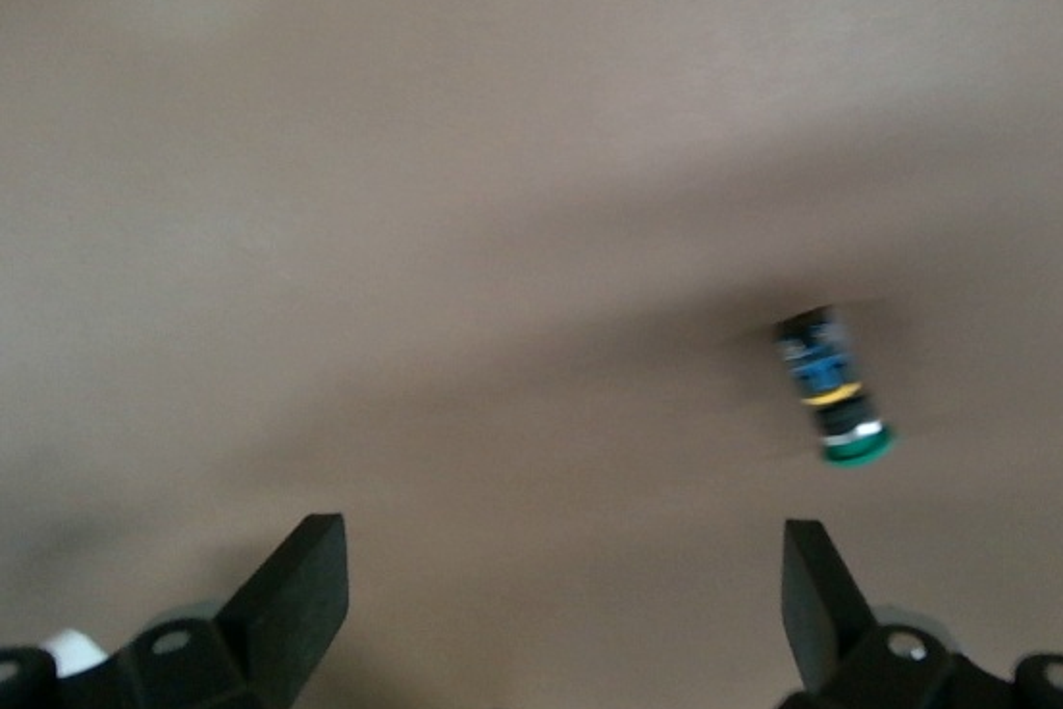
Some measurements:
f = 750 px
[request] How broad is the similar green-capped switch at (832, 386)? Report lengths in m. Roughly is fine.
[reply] Best guess: 0.03 m.
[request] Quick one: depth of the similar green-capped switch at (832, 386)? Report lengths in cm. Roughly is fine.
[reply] Its depth is about 38 cm.
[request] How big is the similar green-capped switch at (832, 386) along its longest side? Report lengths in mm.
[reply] My estimate is 83 mm.
